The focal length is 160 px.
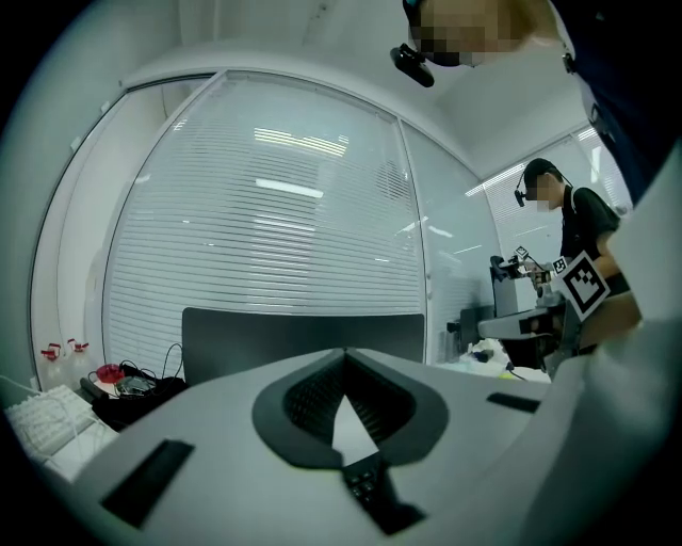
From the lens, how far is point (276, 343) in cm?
37.5

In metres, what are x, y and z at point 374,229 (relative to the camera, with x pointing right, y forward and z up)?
(0.128, 0.625, 0.171)

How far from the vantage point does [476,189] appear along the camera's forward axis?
119.2cm

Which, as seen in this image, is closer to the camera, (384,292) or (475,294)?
(384,292)

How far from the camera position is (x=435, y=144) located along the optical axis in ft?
3.354

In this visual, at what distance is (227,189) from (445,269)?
0.996 meters

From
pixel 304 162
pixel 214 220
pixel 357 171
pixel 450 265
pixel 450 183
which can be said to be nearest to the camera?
pixel 214 220

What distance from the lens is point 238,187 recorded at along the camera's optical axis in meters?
0.444

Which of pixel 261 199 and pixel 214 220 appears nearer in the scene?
pixel 214 220

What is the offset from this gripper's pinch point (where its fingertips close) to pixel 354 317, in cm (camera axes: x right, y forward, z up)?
(2.7, 35.6, -8.0)

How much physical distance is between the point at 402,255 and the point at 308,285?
16.15 inches

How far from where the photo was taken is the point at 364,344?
46.3 cm

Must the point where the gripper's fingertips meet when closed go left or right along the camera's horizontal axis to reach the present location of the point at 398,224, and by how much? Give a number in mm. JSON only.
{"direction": "right", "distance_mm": 239}

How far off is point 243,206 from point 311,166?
311 mm

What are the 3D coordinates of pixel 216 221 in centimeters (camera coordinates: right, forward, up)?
(-38.3, 40.5, 15.6)

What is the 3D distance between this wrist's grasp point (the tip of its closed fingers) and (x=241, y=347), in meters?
0.373

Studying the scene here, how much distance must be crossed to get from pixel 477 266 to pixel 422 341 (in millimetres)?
769

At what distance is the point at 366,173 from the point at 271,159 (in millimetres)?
413

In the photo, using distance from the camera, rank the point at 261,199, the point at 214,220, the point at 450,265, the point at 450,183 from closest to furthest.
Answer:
the point at 214,220
the point at 261,199
the point at 450,265
the point at 450,183

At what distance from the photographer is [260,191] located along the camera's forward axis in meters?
0.475

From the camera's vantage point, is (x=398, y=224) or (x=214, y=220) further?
(x=398, y=224)

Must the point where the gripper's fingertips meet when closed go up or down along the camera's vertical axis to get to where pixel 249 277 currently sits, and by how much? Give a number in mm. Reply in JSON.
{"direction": "up", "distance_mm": 38}

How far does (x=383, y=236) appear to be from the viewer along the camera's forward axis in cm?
63.5

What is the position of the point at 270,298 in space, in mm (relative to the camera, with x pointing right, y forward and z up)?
(-209, 438, -74)

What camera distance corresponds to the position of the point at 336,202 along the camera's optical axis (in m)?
0.581

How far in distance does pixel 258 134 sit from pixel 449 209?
3.587ft

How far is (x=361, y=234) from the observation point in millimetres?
597
